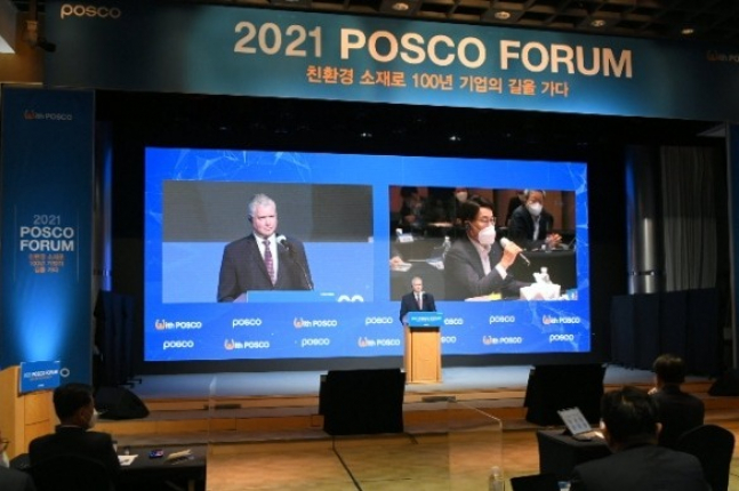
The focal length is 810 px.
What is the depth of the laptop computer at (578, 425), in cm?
446.9
